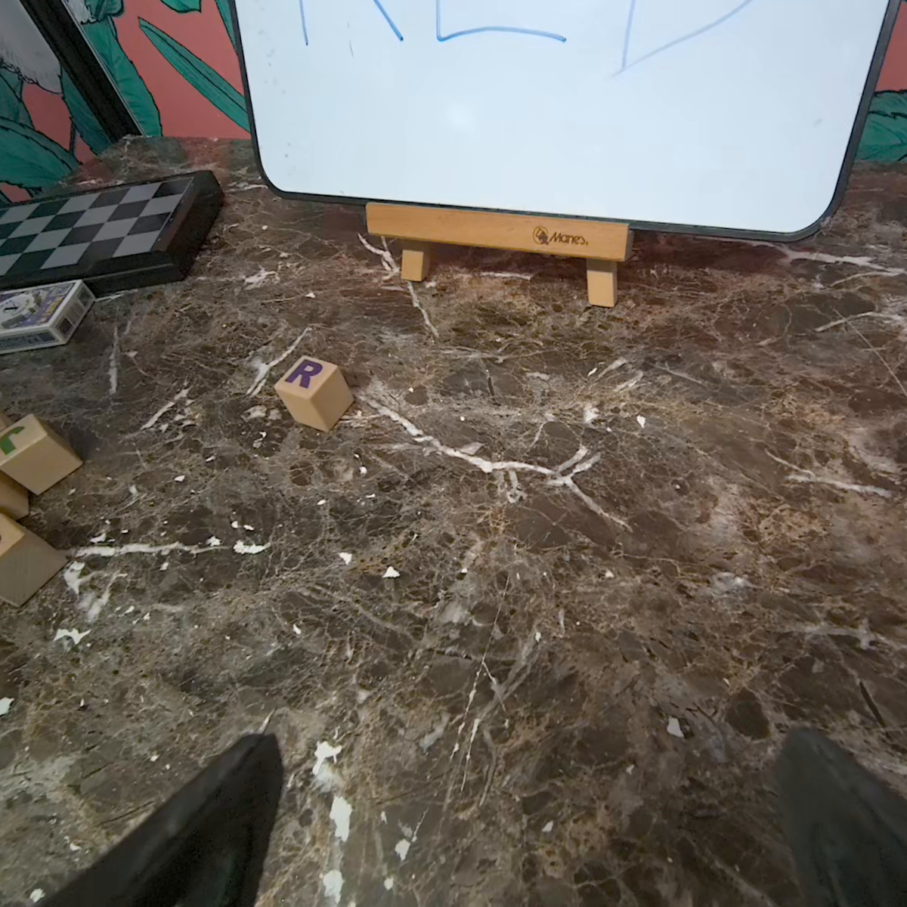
Which word wrongly describes where the wooden easel is relative to the letter block at (314, 391), right or left?
A) left
B) right
A)
If the image were rotated by two quarter turns, would the letter block at (314, 391) sit on the left or right?
A) left
B) right
B)
A vertical line starts at the photo's centre and slides sideways. To cross the wooden easel before reaching a side edge, which way should it slide, left or right?
A) left
B) right
B)
In pixel coordinates with the origin at the top-left and y increasing downward, which has the larger y value: the wooden easel or the letter block at (314, 391)?
A) the wooden easel
B) the letter block
B)
